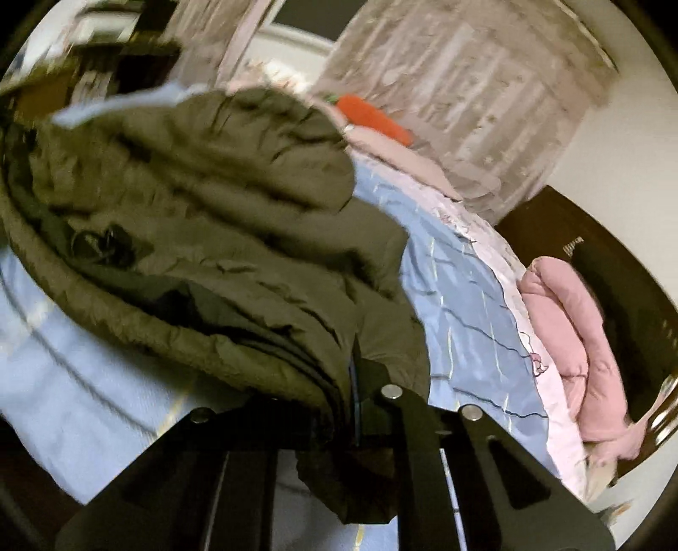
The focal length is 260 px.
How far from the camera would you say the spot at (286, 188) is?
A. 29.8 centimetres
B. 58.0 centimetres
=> A.
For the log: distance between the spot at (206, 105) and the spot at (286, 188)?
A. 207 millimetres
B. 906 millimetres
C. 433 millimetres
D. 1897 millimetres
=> A.
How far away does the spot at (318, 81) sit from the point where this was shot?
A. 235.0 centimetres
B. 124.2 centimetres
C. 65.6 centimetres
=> B.
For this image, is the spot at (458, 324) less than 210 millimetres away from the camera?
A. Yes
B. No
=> B.
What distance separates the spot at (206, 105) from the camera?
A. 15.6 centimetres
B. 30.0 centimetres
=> B.
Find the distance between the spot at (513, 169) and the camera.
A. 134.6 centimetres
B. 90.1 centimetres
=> A.
